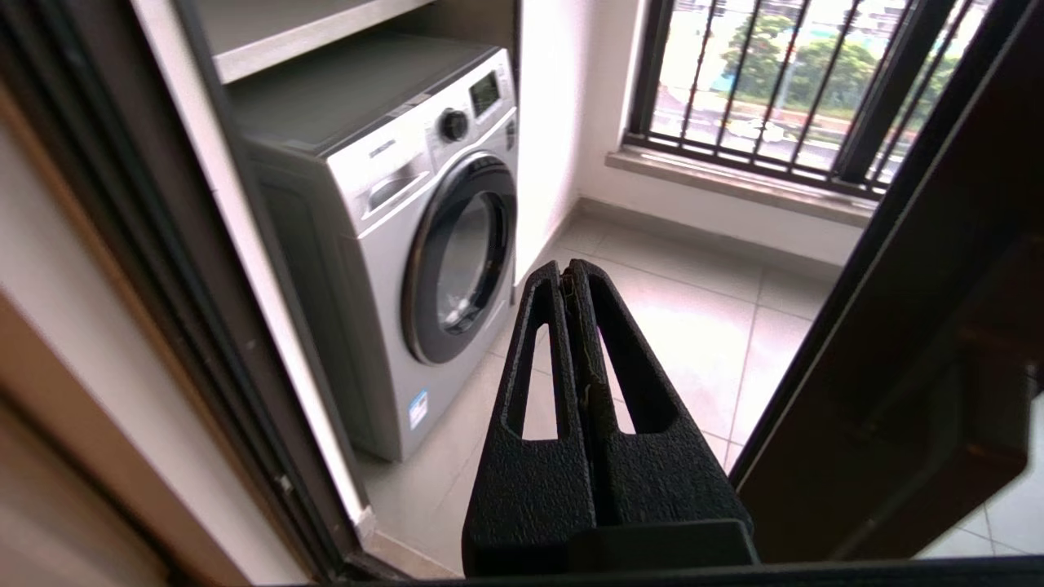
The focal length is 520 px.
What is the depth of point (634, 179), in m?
1.775
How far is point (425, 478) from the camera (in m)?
1.237
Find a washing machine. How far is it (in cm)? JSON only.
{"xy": [408, 237], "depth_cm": 89.9}
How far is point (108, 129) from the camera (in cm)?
44.9
